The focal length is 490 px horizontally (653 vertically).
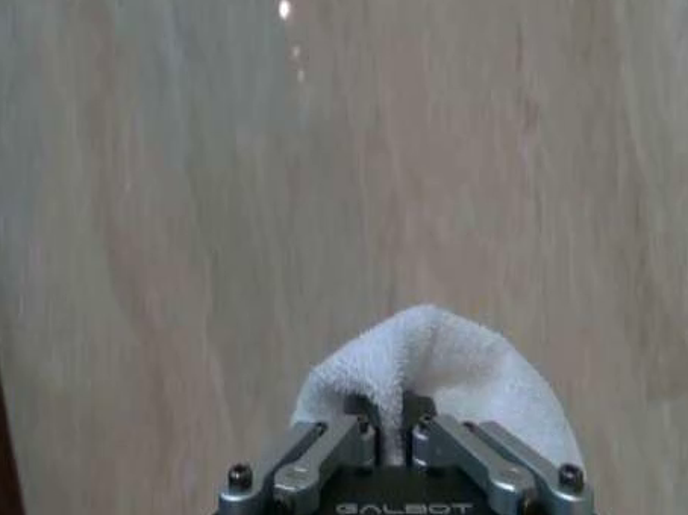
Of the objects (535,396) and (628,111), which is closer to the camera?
(535,396)

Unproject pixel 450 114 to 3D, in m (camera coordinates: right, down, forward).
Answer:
(0.067, -0.067, 0.301)

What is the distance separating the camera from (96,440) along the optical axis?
30.9cm

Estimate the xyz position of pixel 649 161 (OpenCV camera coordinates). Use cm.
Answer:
(19.3, -4.6, 30.0)

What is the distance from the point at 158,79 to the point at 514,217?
22.9cm

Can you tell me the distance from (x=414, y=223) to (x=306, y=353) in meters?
0.09

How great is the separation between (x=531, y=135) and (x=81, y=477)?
322 millimetres

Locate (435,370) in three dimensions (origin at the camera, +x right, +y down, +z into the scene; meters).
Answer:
(0.038, 0.035, 0.203)

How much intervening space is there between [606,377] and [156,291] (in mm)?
285

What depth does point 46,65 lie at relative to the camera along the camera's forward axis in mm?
302

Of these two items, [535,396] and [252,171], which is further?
[252,171]

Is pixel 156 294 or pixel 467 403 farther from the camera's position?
pixel 156 294

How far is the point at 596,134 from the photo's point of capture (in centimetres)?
30.0

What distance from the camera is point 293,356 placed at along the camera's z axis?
0.31 metres

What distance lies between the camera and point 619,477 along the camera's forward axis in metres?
0.31

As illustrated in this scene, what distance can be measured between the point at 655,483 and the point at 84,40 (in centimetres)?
41.5

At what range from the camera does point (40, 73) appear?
11.91 inches

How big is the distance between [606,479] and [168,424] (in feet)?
0.91

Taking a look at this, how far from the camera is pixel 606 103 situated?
29.9cm

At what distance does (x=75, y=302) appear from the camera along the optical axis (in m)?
0.31

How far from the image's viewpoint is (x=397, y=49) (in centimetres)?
30.0
